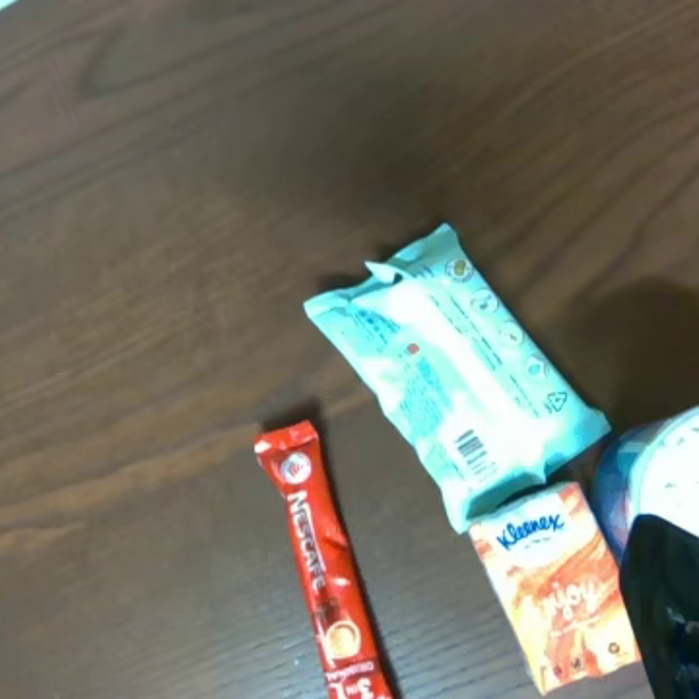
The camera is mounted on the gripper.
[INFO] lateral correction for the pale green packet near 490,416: right
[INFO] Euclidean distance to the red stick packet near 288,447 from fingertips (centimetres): 23
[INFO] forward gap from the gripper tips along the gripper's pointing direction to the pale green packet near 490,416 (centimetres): 18
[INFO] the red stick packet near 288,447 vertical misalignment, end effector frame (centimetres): down: 11
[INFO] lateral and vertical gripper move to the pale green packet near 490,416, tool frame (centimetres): right: 9 and down: 8
